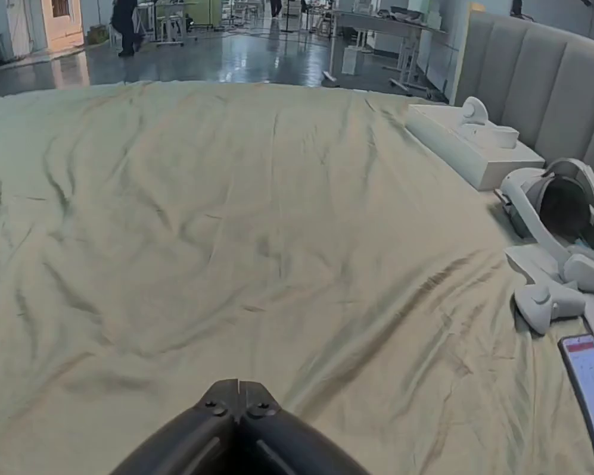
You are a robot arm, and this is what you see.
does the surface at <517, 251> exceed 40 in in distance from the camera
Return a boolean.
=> false
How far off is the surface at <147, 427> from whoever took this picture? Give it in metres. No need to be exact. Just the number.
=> 0.22
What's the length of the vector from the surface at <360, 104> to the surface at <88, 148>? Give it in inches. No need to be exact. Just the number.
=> 29
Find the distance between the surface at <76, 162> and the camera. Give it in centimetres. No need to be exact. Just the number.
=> 52
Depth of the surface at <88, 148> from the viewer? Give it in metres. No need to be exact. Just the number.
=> 0.57
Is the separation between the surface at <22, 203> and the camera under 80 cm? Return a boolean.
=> true
